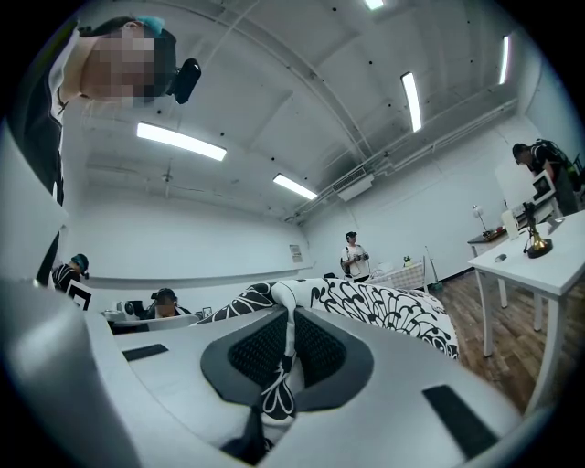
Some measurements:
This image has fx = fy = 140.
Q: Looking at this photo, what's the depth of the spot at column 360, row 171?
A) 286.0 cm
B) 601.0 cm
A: A)
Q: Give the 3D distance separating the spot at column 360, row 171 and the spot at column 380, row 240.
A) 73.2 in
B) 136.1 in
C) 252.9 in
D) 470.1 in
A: A)
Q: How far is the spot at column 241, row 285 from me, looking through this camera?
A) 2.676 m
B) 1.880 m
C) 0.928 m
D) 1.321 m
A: A)
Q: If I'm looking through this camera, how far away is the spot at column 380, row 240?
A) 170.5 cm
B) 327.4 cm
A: B)
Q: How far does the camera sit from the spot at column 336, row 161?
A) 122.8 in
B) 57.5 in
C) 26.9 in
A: A)
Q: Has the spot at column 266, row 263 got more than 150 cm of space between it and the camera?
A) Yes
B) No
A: A)
